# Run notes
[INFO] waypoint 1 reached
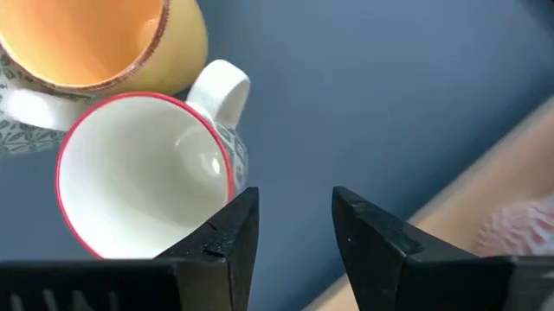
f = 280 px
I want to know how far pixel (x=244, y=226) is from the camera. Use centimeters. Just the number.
7.7
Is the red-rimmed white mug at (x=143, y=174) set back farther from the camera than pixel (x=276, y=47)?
No
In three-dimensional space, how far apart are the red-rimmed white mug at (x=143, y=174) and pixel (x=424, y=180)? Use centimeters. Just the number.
21.0
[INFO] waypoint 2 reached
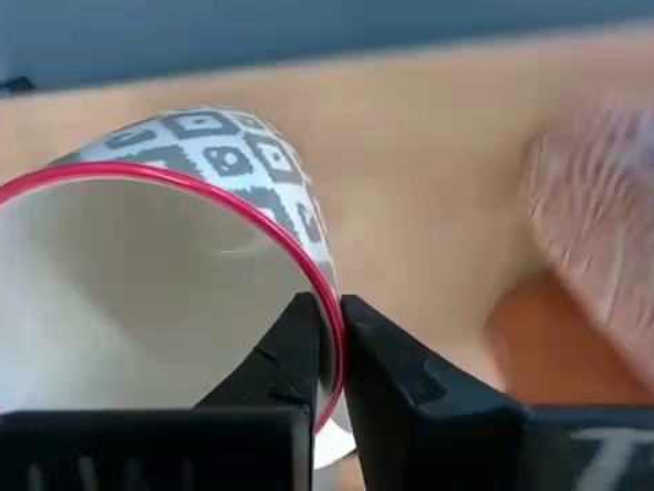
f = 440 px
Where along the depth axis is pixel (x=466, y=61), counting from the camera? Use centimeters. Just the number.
18.1
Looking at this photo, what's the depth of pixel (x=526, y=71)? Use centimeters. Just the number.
18.5
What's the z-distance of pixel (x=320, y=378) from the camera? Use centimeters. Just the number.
9.4
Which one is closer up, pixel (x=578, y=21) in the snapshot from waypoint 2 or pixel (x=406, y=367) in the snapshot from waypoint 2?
pixel (x=406, y=367) in the snapshot from waypoint 2
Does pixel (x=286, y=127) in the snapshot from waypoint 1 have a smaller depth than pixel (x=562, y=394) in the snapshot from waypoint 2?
No
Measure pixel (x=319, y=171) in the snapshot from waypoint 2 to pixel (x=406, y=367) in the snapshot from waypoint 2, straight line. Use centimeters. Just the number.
13.7
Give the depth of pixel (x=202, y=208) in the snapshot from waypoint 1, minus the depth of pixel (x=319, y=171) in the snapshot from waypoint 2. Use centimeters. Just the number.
3.2
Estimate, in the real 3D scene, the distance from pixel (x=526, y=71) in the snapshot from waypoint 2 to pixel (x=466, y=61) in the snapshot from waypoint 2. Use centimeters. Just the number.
2.6
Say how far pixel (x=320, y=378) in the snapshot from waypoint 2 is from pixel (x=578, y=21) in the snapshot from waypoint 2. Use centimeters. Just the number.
22.0
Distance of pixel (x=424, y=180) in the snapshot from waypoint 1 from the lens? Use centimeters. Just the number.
22.5
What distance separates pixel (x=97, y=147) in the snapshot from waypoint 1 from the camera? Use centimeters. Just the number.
13.9
